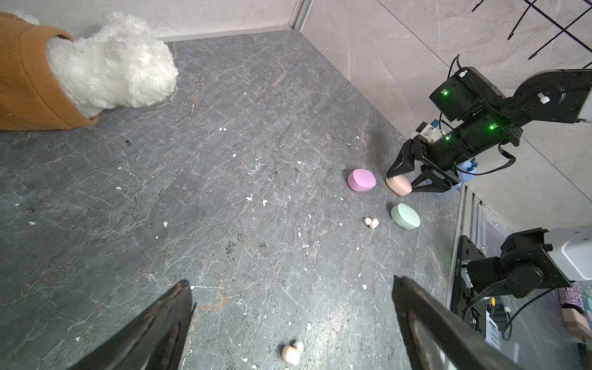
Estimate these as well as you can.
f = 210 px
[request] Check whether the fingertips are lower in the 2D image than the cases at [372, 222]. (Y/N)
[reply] Y.
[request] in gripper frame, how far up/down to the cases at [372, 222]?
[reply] 6.4 inches down.
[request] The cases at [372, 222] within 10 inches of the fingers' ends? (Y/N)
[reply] N.
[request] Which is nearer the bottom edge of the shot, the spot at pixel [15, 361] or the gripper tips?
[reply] The spot at pixel [15, 361].
